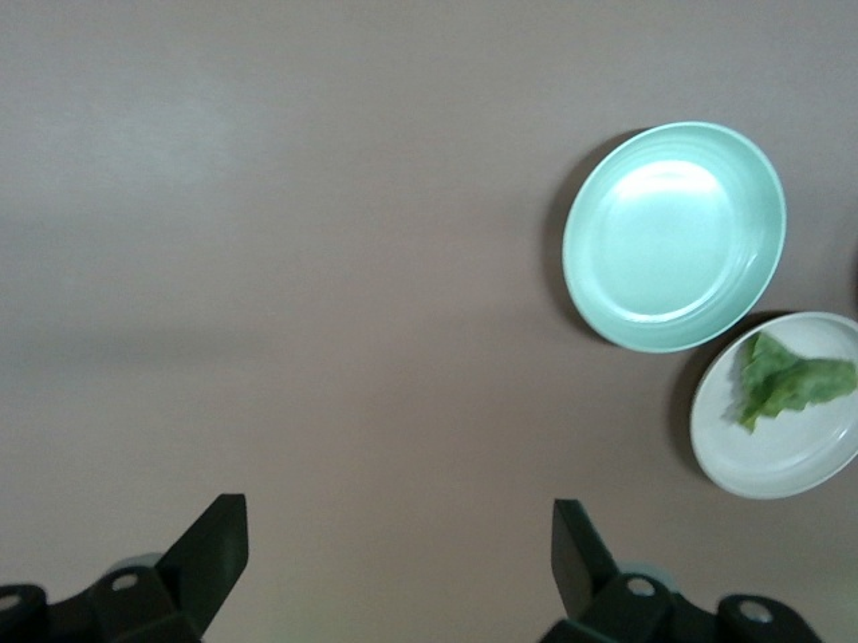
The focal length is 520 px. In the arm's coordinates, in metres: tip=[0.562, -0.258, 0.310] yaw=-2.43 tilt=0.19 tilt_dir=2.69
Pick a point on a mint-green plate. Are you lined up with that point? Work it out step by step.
Mint-green plate: at (675, 233)
Spot straight below the gripper: (394, 306)
Gap right in the image ≈ 0.255 m
Gap up in the image ≈ 0.060 m
Image right, in the arm's axes = (cos(yaw), sin(yaw)) = (cos(-2.43), sin(-2.43)) = (-0.757, -0.653)
Image up, in the arm's axes = (-sin(yaw), cos(yaw)) = (0.653, -0.757)
Move = gap right × image right + gap up × image up = 0.255 × (-0.757, -0.653) + 0.060 × (0.653, -0.757) = (-0.154, -0.212) m
Target = tip + move = (0.562, -0.258) + (-0.154, -0.212) = (0.408, -0.470) m
Length of the move = √((-0.154)² + (-0.212)²) = 0.262 m
Lined up (within 0.02 m)? 0.262 ≥ 0.02, so no
